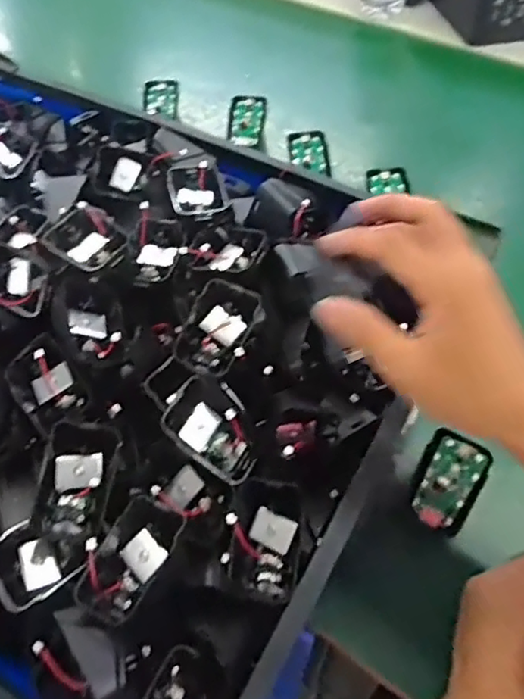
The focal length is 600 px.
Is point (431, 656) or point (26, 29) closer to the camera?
point (431, 656)

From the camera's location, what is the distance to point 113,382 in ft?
1.42

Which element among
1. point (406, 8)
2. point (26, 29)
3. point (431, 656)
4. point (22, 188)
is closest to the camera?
point (431, 656)

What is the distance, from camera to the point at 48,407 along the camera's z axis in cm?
42.0

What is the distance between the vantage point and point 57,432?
0.38m

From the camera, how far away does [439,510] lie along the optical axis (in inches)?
17.84

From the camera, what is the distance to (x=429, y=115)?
32.52 inches

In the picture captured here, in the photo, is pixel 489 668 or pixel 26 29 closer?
pixel 489 668

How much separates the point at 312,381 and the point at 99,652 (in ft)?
0.71

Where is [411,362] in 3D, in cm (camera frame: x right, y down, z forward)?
(7.9, 0.6, 32.5)

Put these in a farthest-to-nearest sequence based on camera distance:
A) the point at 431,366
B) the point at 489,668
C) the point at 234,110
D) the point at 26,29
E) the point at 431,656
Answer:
the point at 26,29 > the point at 234,110 > the point at 431,656 > the point at 489,668 > the point at 431,366

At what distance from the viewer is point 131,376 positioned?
43.9 centimetres

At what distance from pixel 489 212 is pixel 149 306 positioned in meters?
0.57

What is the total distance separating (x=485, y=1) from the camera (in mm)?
737

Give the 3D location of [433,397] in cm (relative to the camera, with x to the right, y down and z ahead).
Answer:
(8.9, 2.4, 32.5)

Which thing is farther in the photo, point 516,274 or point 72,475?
point 516,274

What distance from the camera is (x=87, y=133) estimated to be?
62.9 cm

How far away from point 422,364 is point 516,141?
59.1 centimetres

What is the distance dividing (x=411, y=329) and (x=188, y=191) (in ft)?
0.91

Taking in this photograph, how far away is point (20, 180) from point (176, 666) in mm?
437

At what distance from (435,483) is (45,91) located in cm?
57.5

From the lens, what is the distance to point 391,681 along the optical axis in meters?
0.43

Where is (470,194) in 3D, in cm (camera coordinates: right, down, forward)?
(29.3, -22.0, 84.2)
